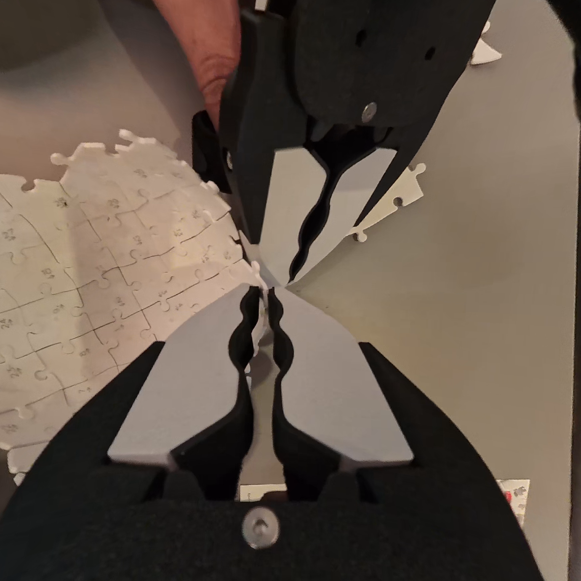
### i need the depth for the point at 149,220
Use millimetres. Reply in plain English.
Along the camera's viewing axis, the point at 149,220 is 153 millimetres out.

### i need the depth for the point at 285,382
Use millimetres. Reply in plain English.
Along the camera's viewing axis, the point at 285,382 is 79 millimetres out.

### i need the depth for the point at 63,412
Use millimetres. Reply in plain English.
Along the camera's viewing axis, the point at 63,412 is 130 millimetres out.

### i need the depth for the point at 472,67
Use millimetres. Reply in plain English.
Along the camera's viewing axis, the point at 472,67 is 207 millimetres out.

